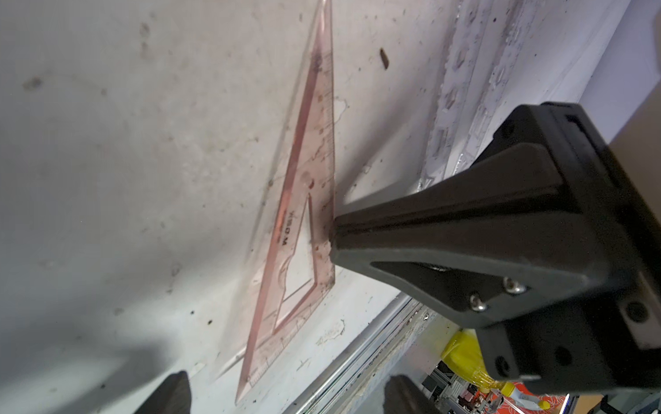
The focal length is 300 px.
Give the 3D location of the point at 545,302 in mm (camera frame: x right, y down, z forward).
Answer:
(75, 32, 115)

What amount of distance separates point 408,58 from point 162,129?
9.8 centimetres

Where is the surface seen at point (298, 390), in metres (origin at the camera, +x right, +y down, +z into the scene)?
(-0.022, 0.111, 0.187)

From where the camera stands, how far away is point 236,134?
7.8 cm

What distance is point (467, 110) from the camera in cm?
19.4

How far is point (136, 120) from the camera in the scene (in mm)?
58

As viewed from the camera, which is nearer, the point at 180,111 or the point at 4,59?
the point at 4,59

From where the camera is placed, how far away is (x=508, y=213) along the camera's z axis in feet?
0.377

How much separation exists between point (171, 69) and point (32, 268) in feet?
0.157

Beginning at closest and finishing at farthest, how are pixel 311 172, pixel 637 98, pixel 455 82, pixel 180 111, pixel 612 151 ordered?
pixel 180 111
pixel 311 172
pixel 612 151
pixel 455 82
pixel 637 98

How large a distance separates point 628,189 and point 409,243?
0.257ft

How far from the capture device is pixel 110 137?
2.18 inches

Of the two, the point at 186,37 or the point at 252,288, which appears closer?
the point at 186,37

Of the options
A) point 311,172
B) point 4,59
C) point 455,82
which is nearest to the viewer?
point 4,59

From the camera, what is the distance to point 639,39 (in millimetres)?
500

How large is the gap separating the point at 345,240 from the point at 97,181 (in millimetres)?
83

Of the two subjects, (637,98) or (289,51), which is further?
(637,98)

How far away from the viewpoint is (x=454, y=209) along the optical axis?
11.4 centimetres

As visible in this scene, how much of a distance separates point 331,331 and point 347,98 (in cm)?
13.4

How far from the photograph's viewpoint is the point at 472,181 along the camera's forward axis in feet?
0.385

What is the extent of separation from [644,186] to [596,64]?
0.523m

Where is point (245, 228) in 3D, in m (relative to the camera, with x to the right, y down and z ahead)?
(-0.028, 0.007, 0.094)

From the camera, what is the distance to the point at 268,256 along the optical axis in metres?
0.109
